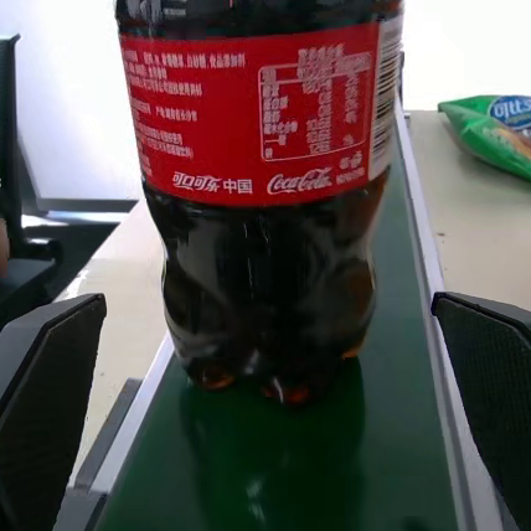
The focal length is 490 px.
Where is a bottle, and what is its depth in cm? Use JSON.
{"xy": [263, 62], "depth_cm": 9.2}
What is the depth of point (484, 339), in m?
0.083
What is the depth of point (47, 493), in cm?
6.9
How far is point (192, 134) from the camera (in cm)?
10.4
